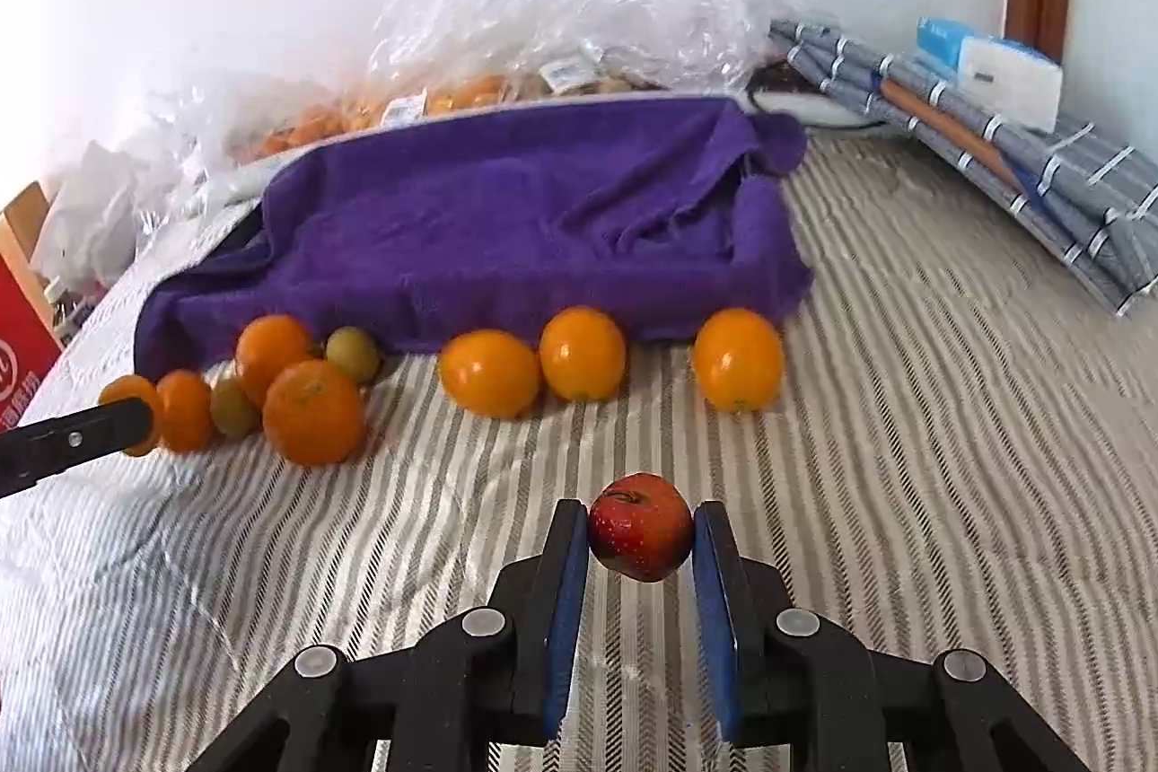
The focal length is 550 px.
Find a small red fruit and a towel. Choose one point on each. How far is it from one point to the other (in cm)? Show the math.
Small red fruit: pixel (641, 539), depth ≈ 10.5 cm
Towel: pixel (521, 214), depth ≈ 29.4 cm
Gap in the image plane ≈ 13.9 cm
Depth gap = 29.4 − 10.5 = 18.9 cm
Straight-line distance = √(gap in the image plane² + depth gap²) = √(13.9² + 18.9²) = 23.5 cm
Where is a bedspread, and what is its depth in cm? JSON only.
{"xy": [988, 484], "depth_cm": 15.9}
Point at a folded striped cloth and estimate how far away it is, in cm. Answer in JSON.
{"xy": [1032, 170], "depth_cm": 22.7}
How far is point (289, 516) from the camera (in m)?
0.17
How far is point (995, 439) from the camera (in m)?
0.17
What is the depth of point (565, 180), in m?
0.31
